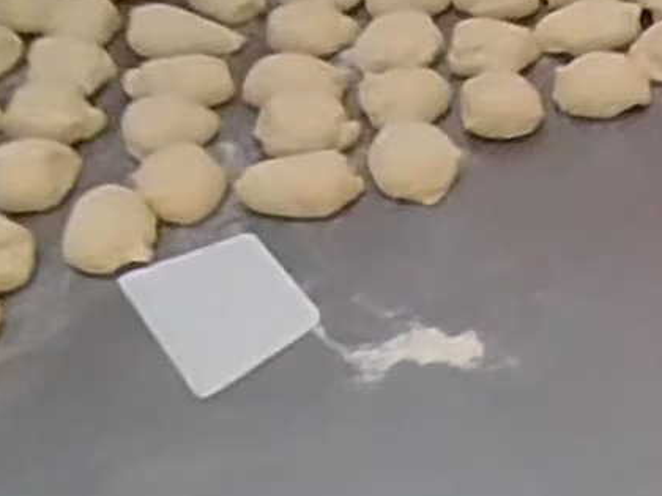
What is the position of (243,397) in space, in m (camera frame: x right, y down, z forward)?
(-0.054, 0.094, 0.752)

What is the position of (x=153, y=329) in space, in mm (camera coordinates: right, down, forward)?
(-115, 54, 801)

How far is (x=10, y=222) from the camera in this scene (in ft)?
2.834

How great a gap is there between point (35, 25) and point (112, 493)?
1.712ft

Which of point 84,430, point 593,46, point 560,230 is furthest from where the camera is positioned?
point 593,46

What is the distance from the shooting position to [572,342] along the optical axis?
0.743 metres

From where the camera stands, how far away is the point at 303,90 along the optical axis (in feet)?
3.071

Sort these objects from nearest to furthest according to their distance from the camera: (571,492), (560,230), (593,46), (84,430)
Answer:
(571,492) < (84,430) < (560,230) < (593,46)

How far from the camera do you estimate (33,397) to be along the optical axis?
77.1 cm

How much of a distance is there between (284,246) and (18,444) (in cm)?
21.9

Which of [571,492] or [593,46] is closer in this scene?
[571,492]

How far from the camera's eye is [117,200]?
0.874 m

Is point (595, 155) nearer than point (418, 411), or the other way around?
point (418, 411)

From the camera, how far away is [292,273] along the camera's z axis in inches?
32.09

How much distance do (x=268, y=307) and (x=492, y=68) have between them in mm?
282

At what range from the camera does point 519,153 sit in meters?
0.887

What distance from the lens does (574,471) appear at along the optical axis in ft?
2.221

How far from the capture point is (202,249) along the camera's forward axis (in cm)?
84.5

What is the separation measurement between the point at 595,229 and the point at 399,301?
0.154 meters

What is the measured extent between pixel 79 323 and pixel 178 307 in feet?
0.234

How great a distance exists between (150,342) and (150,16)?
0.356m

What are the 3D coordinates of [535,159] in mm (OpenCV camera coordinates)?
(152, -66, 880)

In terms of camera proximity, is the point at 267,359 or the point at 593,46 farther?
the point at 593,46
